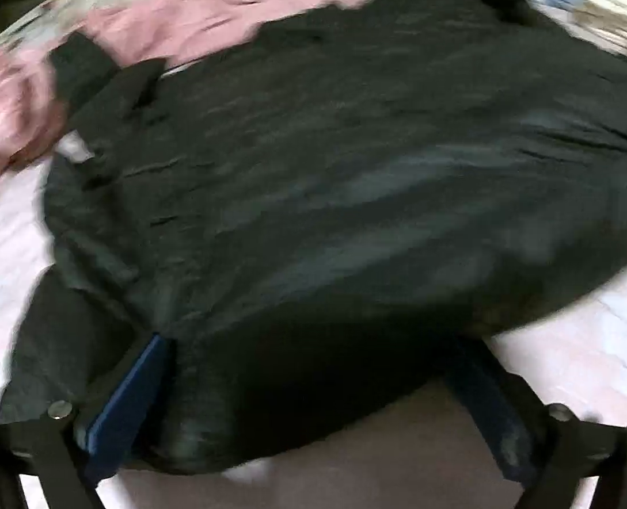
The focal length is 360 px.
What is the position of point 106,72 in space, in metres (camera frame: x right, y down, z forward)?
(-0.325, -0.281, 0.431)

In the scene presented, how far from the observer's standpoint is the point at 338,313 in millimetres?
105

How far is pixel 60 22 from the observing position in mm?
816

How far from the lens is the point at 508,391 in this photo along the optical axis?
0.238ft

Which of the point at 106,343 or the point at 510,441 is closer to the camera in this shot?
the point at 510,441

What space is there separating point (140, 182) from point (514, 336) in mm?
231

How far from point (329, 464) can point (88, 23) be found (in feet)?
3.355

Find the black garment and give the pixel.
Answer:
(365, 175)

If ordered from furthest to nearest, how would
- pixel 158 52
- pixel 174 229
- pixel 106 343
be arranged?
pixel 158 52 > pixel 174 229 > pixel 106 343

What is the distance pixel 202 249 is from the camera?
0.504ft

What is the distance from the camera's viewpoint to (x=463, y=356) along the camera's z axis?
0.306 feet

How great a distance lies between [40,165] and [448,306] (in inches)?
22.72

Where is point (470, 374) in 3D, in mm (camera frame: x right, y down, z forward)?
(44, 34, 89)

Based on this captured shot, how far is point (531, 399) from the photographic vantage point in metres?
0.068

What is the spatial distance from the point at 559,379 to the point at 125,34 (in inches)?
31.49

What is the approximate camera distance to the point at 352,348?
0.102 m

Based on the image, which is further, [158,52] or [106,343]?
[158,52]

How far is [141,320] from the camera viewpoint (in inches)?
5.38
